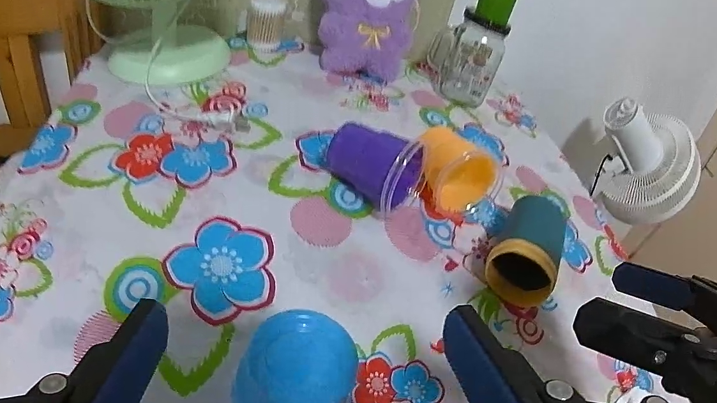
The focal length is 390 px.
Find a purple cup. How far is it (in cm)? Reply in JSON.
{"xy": [382, 165], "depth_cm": 32.2}
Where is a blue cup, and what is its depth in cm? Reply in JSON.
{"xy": [297, 370], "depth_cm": 16.4}
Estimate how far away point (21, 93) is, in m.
0.565
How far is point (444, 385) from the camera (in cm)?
24.7
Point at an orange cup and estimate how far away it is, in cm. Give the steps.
Pixel: (474, 182)
Edge pixels: (444, 126), (474, 206)
Size in the image = sqrt((474 - 444)**2 + (206 - 126)**2) = 85 px
True size ~ 8.7 cm
Depth = focal length * true size / size in the image = 390 * 8.7 / 85 = 39.9 cm
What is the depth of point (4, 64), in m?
0.516
